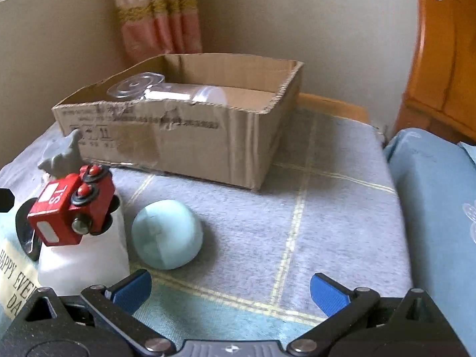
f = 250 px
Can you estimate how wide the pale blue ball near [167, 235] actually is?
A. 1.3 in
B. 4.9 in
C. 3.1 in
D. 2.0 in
D
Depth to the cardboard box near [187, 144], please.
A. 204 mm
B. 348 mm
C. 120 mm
A
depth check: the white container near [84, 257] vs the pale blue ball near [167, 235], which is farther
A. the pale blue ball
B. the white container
A
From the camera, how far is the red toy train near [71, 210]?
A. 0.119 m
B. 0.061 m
A
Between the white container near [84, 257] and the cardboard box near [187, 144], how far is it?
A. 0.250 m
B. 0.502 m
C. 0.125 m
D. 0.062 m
C
